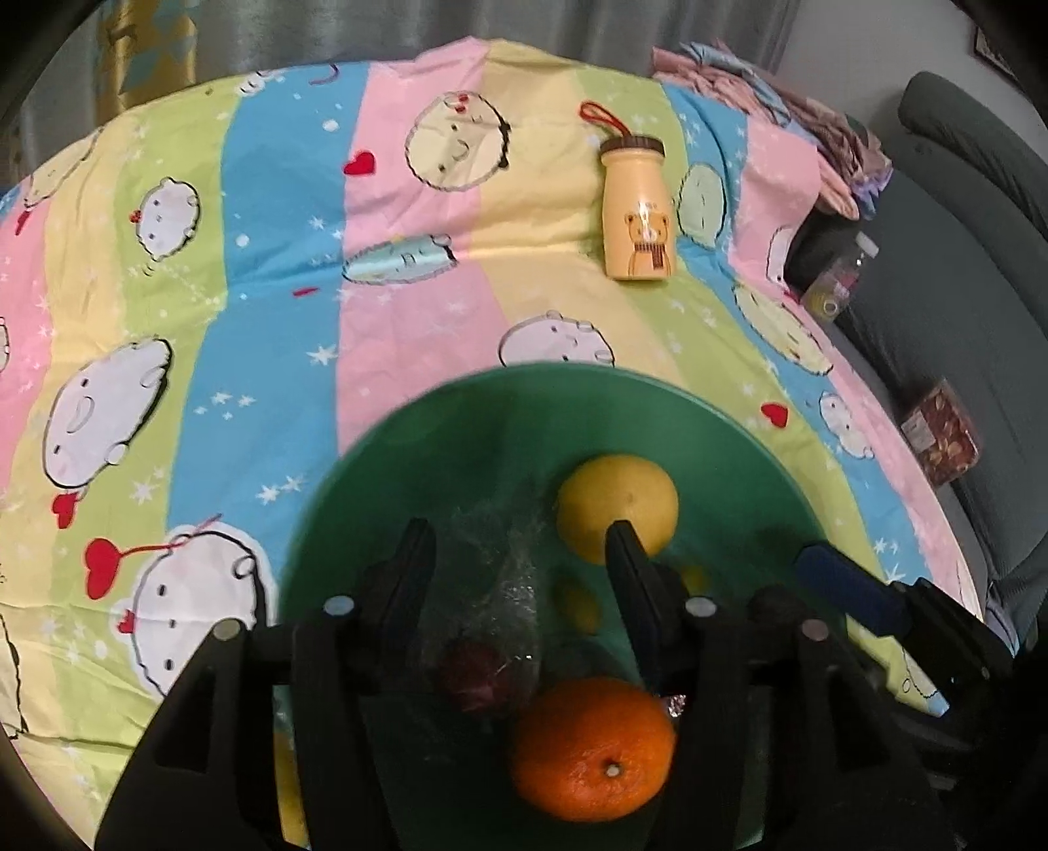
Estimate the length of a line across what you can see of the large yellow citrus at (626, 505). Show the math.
True size ≈ 5.6 cm
Endpoints: (556, 519), (678, 495)
Size in pixels = √((678 - 556)² + (519 - 495)²) = 124 px
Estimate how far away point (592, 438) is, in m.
0.182
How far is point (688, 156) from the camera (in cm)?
35.4
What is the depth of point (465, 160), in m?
0.284
